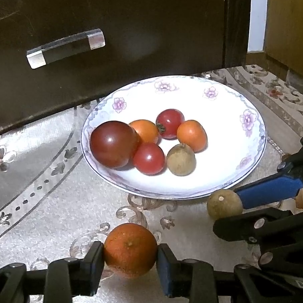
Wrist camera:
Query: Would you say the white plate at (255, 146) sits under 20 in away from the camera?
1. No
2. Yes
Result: 2
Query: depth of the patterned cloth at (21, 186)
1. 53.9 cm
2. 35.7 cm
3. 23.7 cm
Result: 3
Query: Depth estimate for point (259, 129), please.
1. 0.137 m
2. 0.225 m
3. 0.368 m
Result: 2
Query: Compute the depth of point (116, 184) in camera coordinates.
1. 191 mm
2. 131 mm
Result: 1
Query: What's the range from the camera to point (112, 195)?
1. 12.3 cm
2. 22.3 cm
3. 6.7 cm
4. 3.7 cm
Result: 2
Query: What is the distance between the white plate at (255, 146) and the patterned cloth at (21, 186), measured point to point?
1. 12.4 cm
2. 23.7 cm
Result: 2
